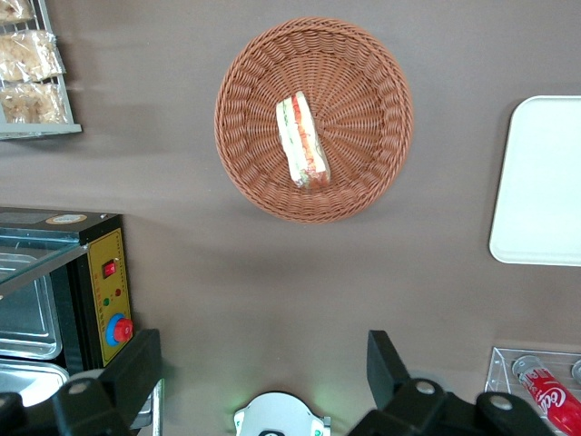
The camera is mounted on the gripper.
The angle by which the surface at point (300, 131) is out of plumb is 61 degrees.
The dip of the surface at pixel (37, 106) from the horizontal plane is 19 degrees.
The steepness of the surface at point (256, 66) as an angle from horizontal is 52 degrees.
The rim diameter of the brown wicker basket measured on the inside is 27.3 centimeters.
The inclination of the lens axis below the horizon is 73 degrees.
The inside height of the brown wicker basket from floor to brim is 4.7 centimeters.
